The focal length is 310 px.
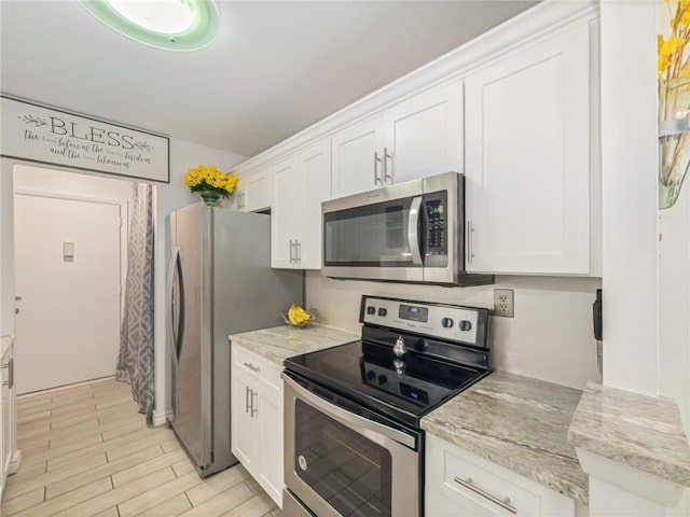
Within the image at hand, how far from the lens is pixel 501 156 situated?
1.12 meters

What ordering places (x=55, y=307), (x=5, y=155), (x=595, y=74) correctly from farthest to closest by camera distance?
(x=55, y=307), (x=5, y=155), (x=595, y=74)

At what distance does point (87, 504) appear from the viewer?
5.76 ft

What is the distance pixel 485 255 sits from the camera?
117 centimetres

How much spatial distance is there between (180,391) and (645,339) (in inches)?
103

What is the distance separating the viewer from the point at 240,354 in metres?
1.97

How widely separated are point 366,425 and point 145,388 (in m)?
2.40

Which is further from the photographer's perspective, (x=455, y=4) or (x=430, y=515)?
(x=455, y=4)

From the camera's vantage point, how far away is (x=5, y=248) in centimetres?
200

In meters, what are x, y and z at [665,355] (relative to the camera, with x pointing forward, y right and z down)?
(0.92, 0.97, 0.29)

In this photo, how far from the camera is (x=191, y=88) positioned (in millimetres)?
1900

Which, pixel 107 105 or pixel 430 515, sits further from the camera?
pixel 107 105

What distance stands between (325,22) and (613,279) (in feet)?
4.89

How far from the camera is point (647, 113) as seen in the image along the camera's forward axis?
2.58 feet

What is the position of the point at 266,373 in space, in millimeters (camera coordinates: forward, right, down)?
(1722, -441, 648)

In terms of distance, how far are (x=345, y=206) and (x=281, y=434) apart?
1.25 metres

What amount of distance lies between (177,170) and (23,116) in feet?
3.12

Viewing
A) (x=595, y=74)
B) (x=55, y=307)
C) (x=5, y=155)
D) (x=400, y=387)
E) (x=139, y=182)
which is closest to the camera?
(x=595, y=74)

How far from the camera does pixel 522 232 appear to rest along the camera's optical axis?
108 cm

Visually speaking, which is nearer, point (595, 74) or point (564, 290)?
point (595, 74)

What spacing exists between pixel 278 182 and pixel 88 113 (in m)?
1.47

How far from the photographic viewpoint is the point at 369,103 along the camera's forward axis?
155 cm

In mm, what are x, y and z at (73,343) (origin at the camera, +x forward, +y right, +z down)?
(3404, -3024, 944)
